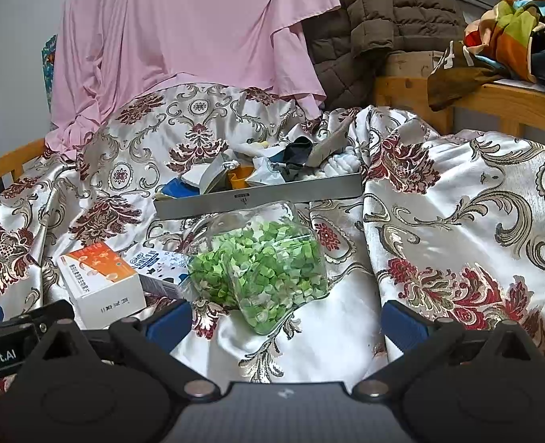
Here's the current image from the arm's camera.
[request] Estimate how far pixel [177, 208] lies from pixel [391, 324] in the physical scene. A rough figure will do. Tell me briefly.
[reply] Close to 45 cm.
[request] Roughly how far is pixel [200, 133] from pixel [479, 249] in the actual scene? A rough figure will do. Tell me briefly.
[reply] Close to 67 cm.
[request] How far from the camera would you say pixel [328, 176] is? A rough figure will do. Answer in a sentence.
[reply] I'd say 46 cm.
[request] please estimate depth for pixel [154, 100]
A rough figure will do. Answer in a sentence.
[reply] Pixel [154, 100] sits about 80 cm away.
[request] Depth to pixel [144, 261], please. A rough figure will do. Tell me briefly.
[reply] 35 cm.
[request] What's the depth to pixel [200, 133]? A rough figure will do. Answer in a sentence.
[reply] I'd say 73 cm.
